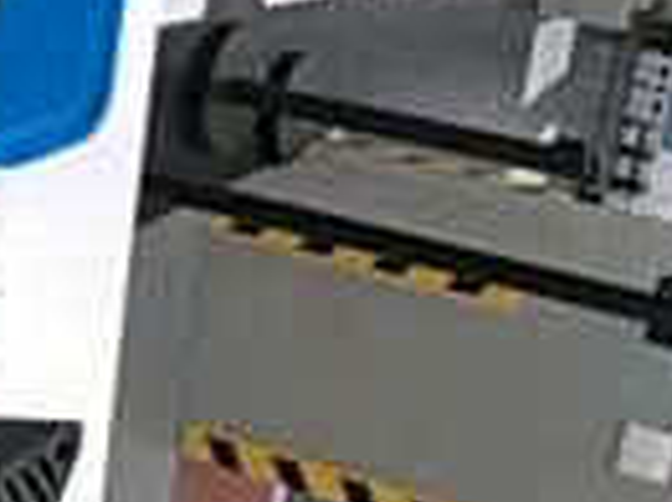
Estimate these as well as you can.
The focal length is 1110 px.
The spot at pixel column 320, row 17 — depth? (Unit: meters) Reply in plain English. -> 3.22 meters from the camera.
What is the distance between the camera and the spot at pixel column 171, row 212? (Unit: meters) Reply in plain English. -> 2.62 meters or so.
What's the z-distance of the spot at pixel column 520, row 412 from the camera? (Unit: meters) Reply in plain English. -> The depth is 2.69 meters.
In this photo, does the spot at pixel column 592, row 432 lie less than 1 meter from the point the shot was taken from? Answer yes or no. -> No.
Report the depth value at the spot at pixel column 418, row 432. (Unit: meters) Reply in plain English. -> Approximately 2.80 meters.
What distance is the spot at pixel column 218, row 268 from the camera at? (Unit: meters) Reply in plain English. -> That's 2.87 meters.
